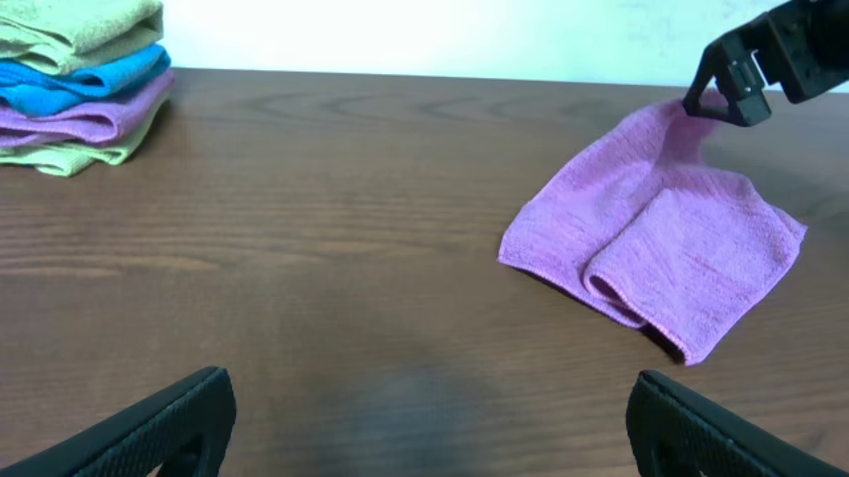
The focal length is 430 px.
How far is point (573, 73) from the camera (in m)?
0.66
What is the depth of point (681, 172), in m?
0.39
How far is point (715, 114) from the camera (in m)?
0.32
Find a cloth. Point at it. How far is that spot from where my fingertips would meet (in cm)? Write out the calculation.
Where the fingertips would meet: pixel (423, 391), depth ≈ 9.5 cm
Cloth: pixel (650, 231), depth ≈ 35.1 cm
Ahead = object depth - fingertip depth = 35.1 - 9.5 = 25.6 cm
Right of the fingertips ≈ 18.4 cm
Down from the fingertips ≈ -4.1 cm
Distance = √(ahead² + right² + down²) = √(25.6² + 18.4² + (-4.1)²) = 31.8 cm
